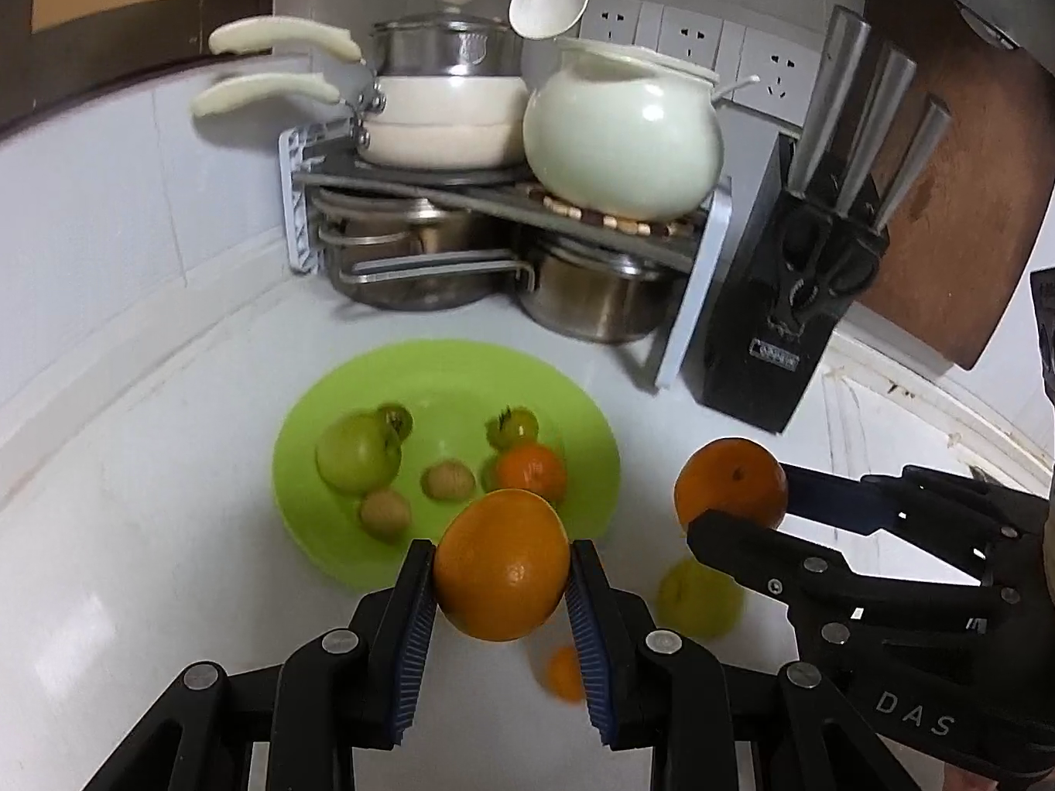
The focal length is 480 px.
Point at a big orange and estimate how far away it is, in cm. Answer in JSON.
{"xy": [504, 557], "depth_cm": 9.9}
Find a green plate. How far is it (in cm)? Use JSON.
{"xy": [452, 383], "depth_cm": 35.8}
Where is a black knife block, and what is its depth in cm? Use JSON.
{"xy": [805, 261], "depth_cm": 26.2}
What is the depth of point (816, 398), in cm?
41.5
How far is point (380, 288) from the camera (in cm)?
41.3
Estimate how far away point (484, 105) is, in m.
0.326
